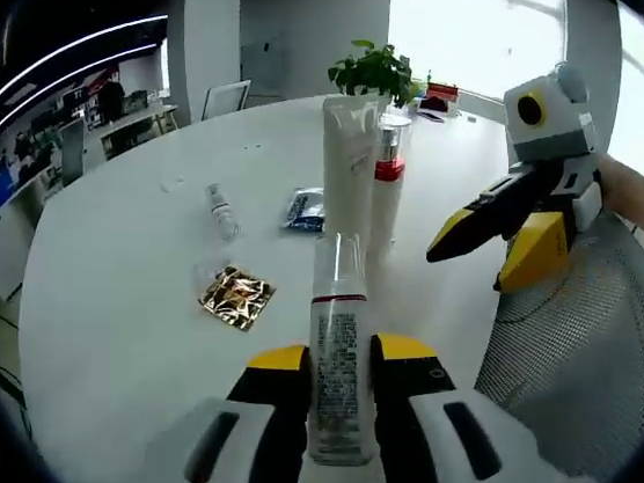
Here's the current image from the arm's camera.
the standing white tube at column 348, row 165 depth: 5.7in
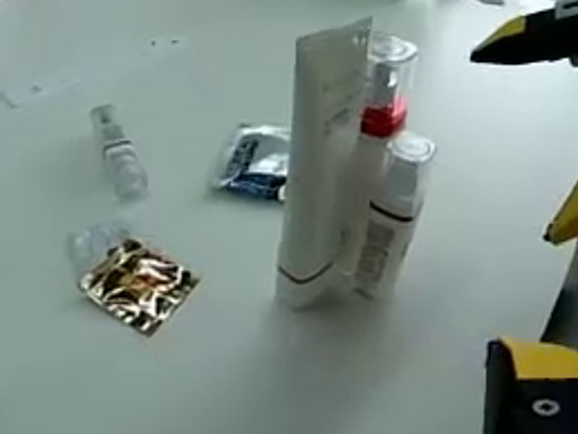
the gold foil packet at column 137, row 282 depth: 12.4in
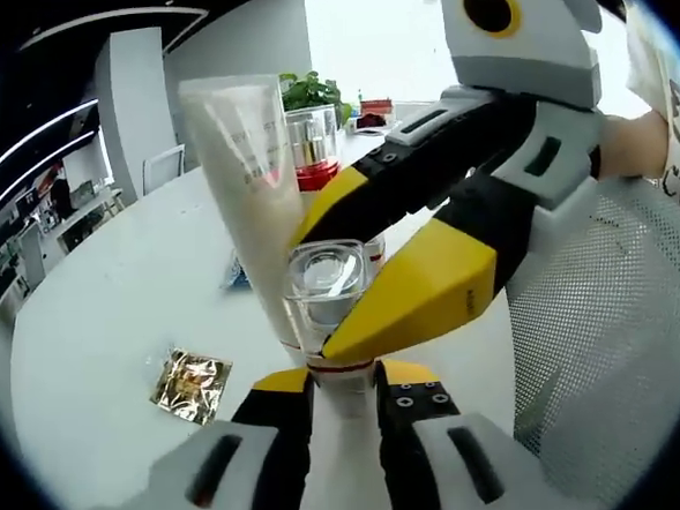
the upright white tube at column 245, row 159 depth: 3.4in
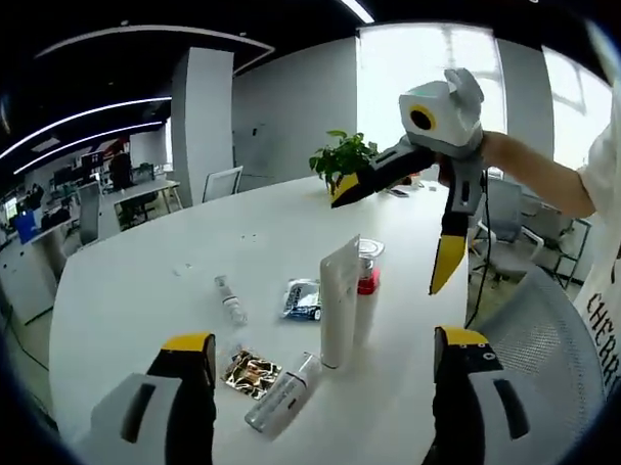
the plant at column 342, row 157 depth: 37.9in
